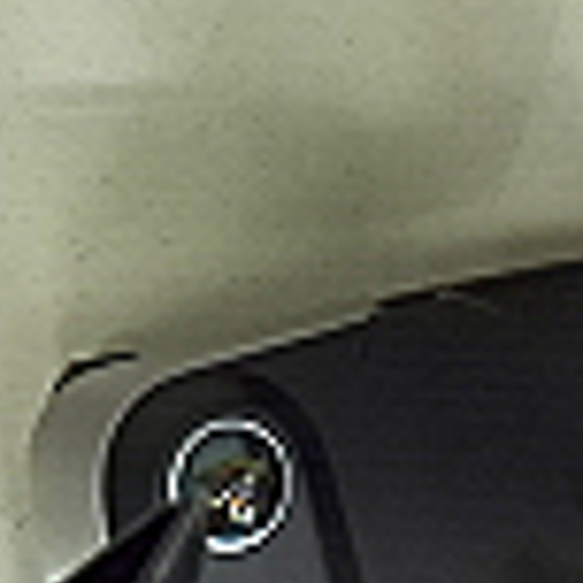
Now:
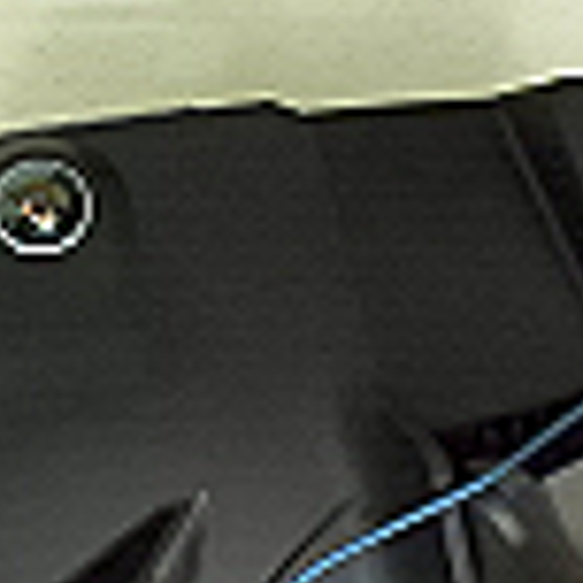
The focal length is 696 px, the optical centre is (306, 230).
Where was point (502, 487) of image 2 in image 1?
out of view
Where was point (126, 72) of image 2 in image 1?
[201, 204]
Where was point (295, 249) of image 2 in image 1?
[523, 502]
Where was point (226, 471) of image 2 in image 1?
out of view
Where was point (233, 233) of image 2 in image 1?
[451, 489]
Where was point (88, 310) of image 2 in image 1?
out of view
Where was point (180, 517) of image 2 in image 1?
on the gripper
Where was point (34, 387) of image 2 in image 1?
out of view
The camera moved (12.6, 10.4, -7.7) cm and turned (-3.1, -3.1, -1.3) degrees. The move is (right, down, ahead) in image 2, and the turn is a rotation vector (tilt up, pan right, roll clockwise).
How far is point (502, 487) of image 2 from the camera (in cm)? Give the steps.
Match in image 1: out of view, so can't triangulate
Depth ≈ 32.6 cm
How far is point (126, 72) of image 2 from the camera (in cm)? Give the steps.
Match in image 1: (201, 204)
Lens distortion: small
Without the rotation = (201, 204) rotated by (3.1, 3.1, 1.3) degrees = (240, 165)
Shift in x = 240 − 126 = 114 px
Pixels from centre = 240 − 306 = -66 px
Depth = (focal length × move right − pixels from centre × move ahead) ÷ shift = (696 × 12.6 − (-66) × (-7.7)) ÷ 114 = (8769.6 − 508.2) ÷ 114 = 8261.4 ÷ 114 = 72.5 cm
